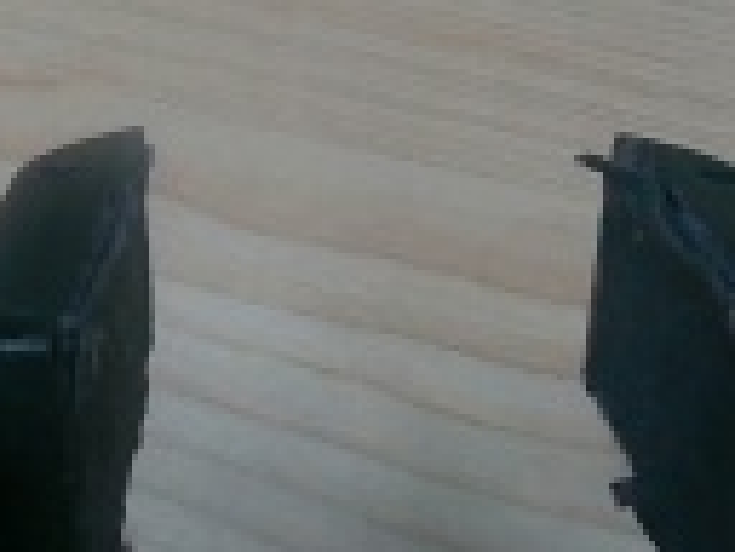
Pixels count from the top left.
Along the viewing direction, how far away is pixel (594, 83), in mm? 197
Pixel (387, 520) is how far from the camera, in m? 0.151
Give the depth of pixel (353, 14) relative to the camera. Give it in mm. 206
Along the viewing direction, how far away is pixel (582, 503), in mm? 154
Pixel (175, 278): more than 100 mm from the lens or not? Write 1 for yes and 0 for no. 1
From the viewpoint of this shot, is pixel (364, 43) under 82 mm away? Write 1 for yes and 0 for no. 0
